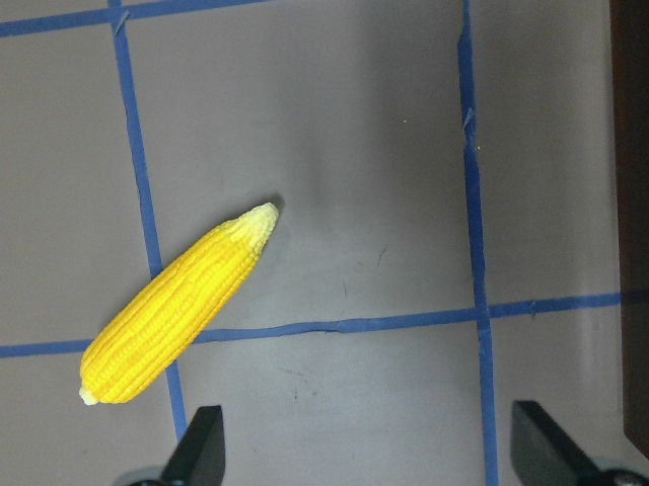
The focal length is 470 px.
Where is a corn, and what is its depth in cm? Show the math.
Position in the image: (174, 308)
Endpoints: (83, 399), (275, 207)
Size in pixels = √((275 - 83)² + (399 - 207)²) = 272 px
True size ≈ 19.7 cm
Depth = focal length · true size / size in pixels = 470 · 19.7 / 272 = 34.0 cm
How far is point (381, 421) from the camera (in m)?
0.372
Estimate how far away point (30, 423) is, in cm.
38.7
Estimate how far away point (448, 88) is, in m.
0.331
